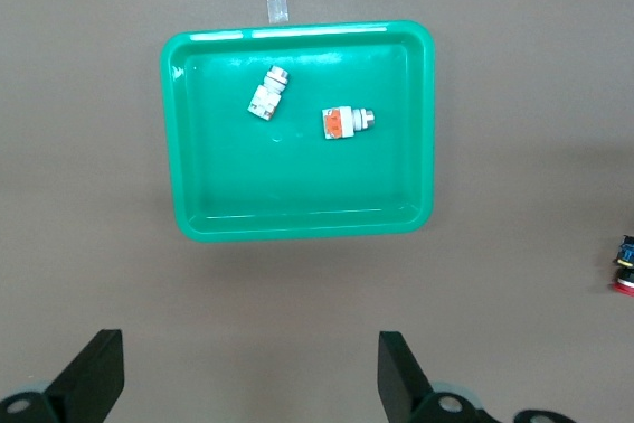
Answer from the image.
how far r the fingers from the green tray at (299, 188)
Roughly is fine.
About 41 centimetres
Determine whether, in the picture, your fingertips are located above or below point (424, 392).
Above
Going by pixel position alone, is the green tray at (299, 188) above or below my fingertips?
Above
